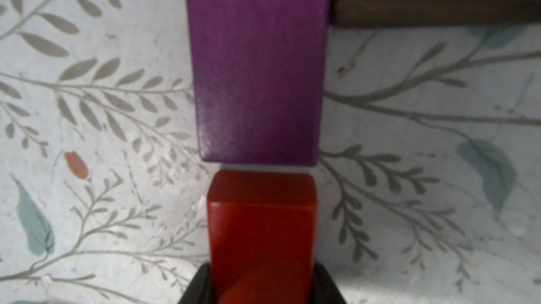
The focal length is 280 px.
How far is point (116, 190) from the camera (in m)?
0.090
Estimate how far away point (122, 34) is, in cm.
7.3
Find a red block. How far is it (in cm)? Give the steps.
Pixel: (262, 205)
Opposite edges: (211, 268), (311, 272)
Span in pixels = sqrt((311 - 211)^2 + (272 - 268)^2) = 100 px
True span ≈ 2.8 cm
Distance = focal length * true span / span in pixels = 280 * 2.8 / 100 = 7.8 cm
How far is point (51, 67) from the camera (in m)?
0.078
